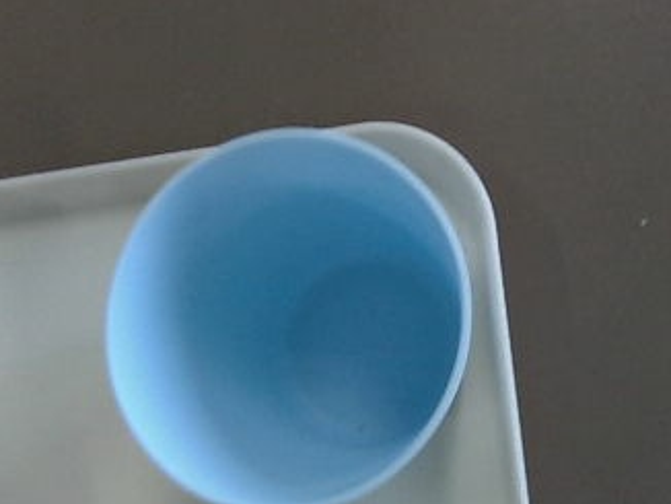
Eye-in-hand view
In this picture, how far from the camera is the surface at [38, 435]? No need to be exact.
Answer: 12 inches
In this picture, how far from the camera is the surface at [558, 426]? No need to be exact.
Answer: 10 inches
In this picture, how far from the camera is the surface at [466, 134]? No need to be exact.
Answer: 11 inches
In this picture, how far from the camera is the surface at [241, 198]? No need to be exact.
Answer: 9 inches
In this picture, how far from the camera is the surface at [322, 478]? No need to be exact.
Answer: 8 inches
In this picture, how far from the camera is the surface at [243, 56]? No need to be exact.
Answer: 12 inches
